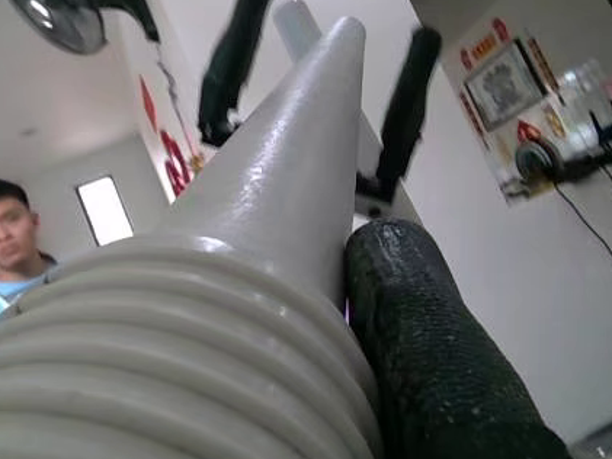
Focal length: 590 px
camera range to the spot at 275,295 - 7 centimeters
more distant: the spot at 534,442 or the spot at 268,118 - The spot at 268,118
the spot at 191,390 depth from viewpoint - 7 centimeters
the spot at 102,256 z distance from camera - 8 centimeters
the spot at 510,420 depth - 7 centimeters
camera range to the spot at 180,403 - 6 centimeters
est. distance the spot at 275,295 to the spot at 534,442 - 3 centimeters
